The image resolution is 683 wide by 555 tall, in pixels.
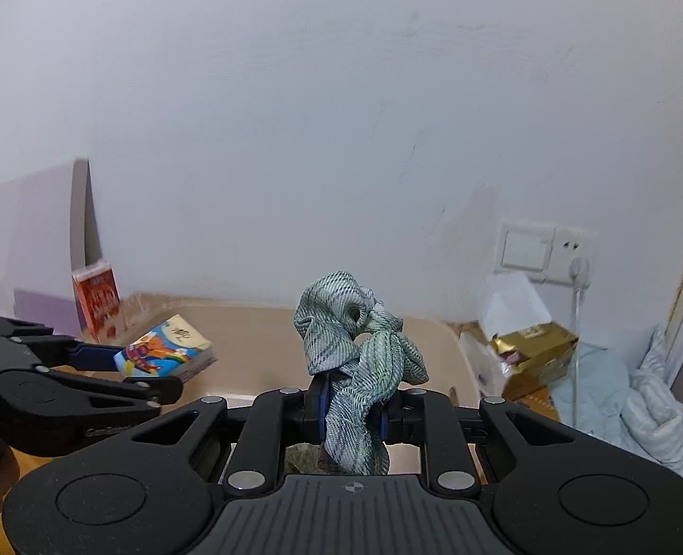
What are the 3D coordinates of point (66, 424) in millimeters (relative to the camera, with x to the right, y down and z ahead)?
(-110, 56, 101)

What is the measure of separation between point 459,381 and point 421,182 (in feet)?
1.032

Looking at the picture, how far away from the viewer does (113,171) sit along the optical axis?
58.1 centimetres

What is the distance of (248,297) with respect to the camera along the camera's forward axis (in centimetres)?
61.6

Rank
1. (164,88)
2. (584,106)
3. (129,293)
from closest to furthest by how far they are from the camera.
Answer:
(584,106), (164,88), (129,293)

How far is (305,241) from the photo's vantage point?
556mm

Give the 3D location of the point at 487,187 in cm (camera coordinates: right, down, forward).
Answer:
(20.7, -13.0, 46.8)

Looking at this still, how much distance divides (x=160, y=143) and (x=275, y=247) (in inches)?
11.33

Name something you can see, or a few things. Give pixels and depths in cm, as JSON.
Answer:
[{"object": "crumpled green-and-white striped cloth", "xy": [357, 355], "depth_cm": 11.7}]

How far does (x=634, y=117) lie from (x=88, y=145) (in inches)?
39.37

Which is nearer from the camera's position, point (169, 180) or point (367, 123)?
point (367, 123)

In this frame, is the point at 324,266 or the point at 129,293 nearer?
the point at 324,266

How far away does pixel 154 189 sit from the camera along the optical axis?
0.577 meters

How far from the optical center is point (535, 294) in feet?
1.446

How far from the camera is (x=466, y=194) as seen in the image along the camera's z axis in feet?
1.570

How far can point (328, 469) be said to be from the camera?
3.83 inches

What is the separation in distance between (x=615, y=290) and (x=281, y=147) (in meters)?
0.594

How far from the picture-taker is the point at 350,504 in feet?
0.163
